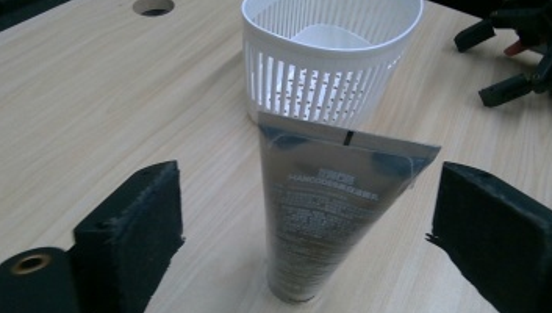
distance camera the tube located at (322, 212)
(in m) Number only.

0.130

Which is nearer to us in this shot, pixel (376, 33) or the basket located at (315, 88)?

basket located at (315, 88)

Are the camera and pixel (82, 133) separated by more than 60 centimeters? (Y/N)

N.

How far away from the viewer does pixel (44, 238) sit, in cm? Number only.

22.8

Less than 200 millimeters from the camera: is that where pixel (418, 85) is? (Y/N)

N.

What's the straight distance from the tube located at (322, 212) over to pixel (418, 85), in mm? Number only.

286

